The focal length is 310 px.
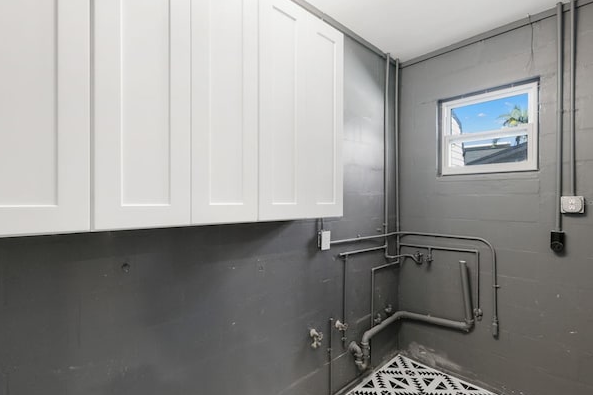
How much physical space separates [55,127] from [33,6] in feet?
1.01

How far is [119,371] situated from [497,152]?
109 inches

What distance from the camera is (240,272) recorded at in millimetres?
1639

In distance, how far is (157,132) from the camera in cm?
102

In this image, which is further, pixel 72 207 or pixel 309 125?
pixel 309 125

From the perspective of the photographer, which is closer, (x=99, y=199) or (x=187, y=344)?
(x=99, y=199)

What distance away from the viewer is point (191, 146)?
3.63 ft

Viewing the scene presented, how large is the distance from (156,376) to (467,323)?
2.21 metres

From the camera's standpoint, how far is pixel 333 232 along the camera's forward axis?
87.0 inches

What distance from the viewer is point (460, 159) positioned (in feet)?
8.51

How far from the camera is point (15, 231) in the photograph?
0.76 m

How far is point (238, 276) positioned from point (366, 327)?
135 centimetres

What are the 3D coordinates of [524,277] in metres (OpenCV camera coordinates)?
(1.60, 0.56, 2.18)

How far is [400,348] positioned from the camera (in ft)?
9.17

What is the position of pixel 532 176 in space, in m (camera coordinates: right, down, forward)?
(1.63, -0.14, 2.15)

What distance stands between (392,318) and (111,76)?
2.62m

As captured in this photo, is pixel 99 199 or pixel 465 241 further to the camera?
pixel 465 241

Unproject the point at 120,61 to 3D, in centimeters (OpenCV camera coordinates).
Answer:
(-54, -42, 94)

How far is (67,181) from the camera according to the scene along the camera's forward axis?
0.84m

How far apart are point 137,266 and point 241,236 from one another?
53cm

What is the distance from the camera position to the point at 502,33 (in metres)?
2.30

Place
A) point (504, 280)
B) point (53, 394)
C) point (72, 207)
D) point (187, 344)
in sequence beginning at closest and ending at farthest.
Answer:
1. point (72, 207)
2. point (53, 394)
3. point (187, 344)
4. point (504, 280)

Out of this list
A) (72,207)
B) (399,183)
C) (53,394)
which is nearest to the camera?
(72,207)
